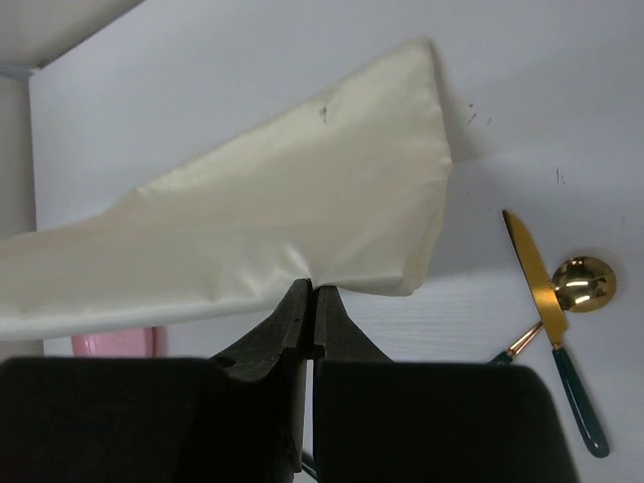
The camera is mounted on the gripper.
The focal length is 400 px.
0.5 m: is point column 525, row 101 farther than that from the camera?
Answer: nope
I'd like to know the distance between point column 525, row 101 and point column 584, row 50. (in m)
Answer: 0.052 m
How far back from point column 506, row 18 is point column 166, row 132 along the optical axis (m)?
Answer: 0.222 m
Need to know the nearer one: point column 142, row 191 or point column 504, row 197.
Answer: point column 504, row 197
